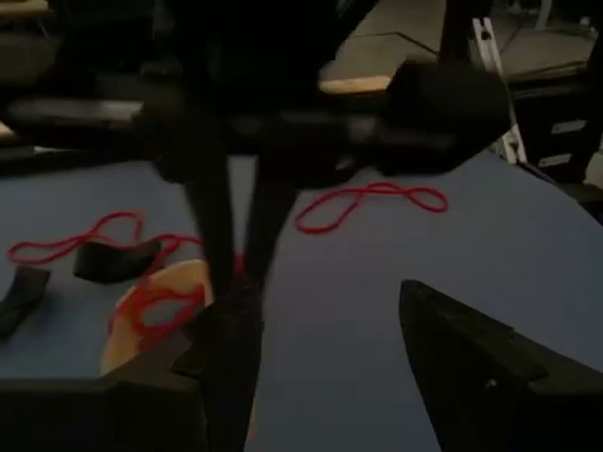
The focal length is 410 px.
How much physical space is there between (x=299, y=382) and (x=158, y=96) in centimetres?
14.9

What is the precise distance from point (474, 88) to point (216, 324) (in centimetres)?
11.6

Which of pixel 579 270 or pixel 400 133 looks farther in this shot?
pixel 579 270

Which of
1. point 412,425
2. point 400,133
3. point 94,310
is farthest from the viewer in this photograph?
point 94,310

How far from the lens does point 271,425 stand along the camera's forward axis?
188mm

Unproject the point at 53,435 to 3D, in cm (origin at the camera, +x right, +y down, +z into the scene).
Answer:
(-2.2, 1.9, 3.6)

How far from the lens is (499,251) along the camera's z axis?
0.922ft

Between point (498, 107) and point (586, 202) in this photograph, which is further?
point (586, 202)

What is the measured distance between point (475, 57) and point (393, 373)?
0.342 m

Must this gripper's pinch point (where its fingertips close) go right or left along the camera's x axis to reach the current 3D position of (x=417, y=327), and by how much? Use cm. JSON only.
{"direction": "right", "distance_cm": 1.8}

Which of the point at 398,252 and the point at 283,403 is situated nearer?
the point at 283,403

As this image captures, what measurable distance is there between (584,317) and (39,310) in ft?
1.072

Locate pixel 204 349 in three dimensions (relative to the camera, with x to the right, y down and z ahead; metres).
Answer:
(-0.016, 0.020, 0.067)

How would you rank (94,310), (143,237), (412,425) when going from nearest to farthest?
(412,425) → (94,310) → (143,237)

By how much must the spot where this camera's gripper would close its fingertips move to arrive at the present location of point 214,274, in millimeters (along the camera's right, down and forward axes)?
(-38, -4, 27)

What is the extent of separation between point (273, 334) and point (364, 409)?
0.214 ft

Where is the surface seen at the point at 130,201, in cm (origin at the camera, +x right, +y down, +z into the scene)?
(-14.8, -2.1, 34.9)

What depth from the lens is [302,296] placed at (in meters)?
0.252

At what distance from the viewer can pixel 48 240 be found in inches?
12.10

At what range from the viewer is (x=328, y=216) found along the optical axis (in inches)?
12.63

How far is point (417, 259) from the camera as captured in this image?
0.911 feet

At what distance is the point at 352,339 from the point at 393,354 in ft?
0.077

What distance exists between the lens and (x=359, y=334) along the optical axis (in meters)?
0.228

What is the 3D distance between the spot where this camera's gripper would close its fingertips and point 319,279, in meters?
0.156

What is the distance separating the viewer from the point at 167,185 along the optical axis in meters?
0.369

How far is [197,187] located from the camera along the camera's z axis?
0.136 metres

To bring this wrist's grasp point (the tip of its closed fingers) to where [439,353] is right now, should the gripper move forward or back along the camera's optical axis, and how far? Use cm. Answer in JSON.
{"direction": "back", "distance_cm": 2.5}
